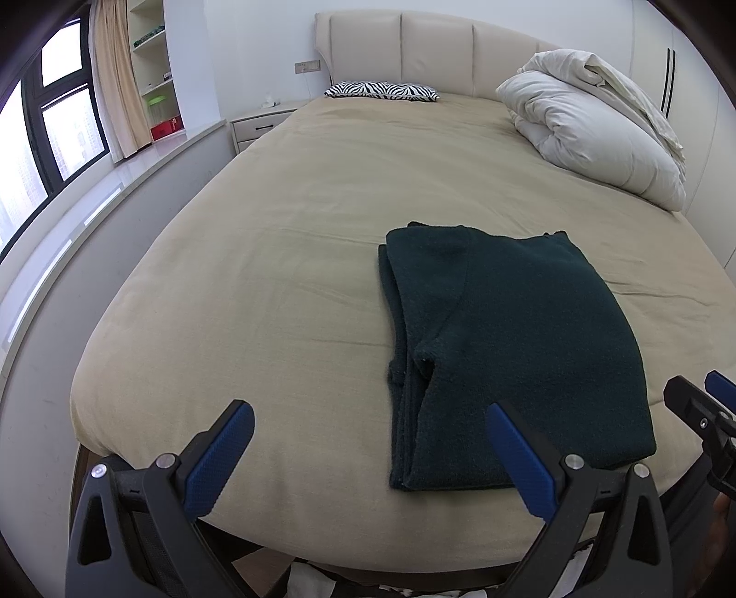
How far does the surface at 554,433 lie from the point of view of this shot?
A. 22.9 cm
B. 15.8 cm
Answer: B
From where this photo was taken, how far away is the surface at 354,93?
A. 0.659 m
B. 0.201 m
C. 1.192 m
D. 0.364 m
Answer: C
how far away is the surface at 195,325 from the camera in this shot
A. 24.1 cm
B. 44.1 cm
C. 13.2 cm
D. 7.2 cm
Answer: A
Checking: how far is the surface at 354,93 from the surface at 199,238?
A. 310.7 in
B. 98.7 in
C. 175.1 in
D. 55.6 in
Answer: D
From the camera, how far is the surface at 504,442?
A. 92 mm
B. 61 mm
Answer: A
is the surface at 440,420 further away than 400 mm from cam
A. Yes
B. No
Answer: B
